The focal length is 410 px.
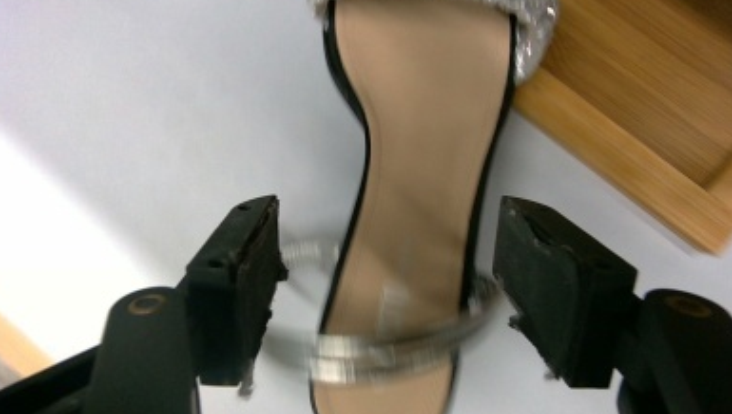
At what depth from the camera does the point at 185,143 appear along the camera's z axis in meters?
0.209

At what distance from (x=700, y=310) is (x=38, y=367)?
0.276 meters

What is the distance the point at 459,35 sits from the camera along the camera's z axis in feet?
0.510

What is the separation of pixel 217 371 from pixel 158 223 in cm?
16.1

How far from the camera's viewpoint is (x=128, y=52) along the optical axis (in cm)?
21.2

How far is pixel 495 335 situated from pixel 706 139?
0.131 m

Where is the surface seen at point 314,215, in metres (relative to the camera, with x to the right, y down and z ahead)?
(-0.026, 0.004, 0.205)

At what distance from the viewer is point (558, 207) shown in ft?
0.655

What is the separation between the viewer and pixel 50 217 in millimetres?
214

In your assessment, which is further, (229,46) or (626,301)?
(229,46)

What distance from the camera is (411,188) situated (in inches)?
6.30

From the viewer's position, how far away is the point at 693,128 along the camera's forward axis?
192 millimetres

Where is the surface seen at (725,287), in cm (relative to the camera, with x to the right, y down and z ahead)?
(16.5, 3.7, 19.5)

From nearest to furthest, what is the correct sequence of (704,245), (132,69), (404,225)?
1. (404,225)
2. (704,245)
3. (132,69)

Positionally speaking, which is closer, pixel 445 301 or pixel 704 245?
pixel 445 301

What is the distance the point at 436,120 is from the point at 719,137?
137 millimetres

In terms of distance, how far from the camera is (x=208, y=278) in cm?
6.8
